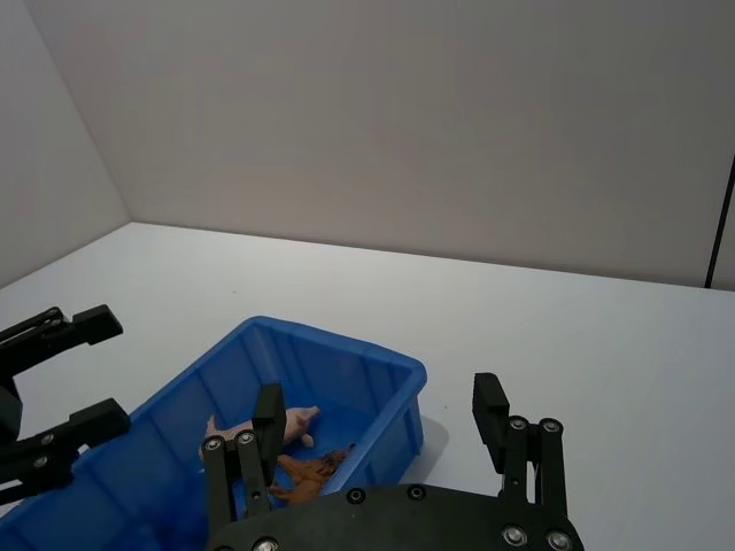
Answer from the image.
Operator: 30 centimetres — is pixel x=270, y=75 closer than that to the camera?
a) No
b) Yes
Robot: a
